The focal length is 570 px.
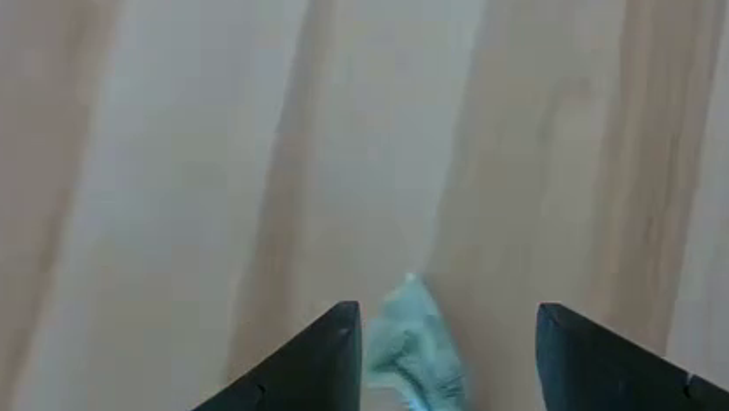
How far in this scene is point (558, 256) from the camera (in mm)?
158

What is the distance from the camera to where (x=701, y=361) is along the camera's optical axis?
0.538ft

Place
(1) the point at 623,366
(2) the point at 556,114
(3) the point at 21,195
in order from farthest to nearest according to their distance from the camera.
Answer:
(2) the point at 556,114
(3) the point at 21,195
(1) the point at 623,366

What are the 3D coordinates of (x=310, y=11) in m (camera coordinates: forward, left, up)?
(0.150, 0.014, 0.050)

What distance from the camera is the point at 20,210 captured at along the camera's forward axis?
0.137 meters

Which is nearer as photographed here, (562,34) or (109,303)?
(109,303)

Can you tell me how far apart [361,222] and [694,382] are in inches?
3.64

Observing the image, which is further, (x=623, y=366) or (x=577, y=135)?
(x=577, y=135)

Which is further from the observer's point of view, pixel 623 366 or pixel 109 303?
pixel 109 303

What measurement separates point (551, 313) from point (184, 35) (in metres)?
0.109

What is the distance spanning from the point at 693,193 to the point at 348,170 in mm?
106

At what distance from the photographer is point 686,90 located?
16.7cm

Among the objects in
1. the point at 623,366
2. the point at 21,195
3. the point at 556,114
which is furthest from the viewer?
the point at 556,114

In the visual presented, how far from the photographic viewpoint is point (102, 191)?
0.140 metres

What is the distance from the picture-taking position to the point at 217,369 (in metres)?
0.142

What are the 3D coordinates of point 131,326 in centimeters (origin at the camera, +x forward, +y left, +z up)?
(13.9, 5.6, -2.9)

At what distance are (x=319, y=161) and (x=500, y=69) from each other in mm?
57

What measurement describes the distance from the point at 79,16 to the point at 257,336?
8.8cm

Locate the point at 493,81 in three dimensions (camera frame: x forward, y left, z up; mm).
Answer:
(157, -36, 34)

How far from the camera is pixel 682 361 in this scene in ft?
0.535

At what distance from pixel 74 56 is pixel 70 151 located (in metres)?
0.023

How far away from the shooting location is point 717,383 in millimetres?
165

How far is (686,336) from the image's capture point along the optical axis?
0.537ft
